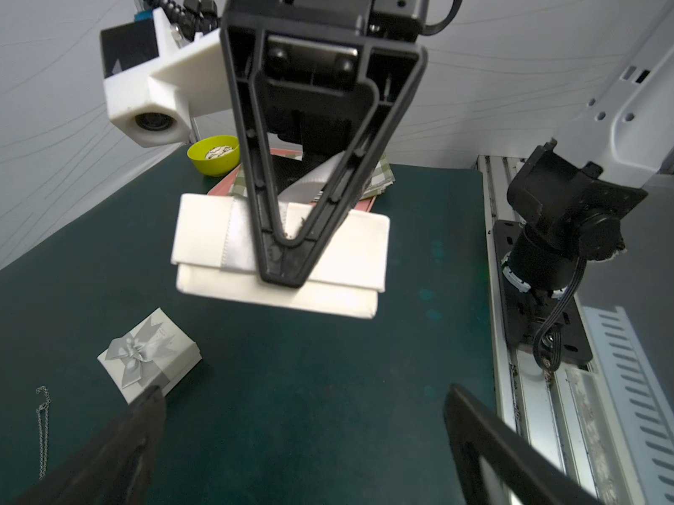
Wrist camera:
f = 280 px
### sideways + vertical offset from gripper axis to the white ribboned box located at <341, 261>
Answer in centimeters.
Shift 1.2 centimeters to the right and 4.0 centimeters up.

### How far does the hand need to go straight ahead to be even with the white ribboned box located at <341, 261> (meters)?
Roughly 0.021 meters ahead of the tips.

